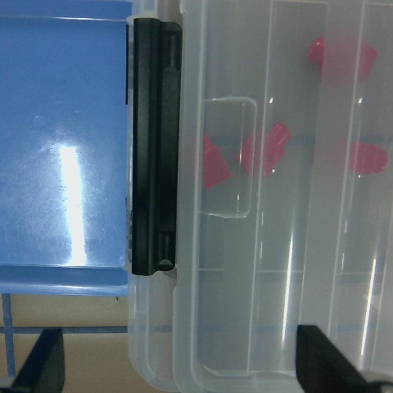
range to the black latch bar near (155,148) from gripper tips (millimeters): 141
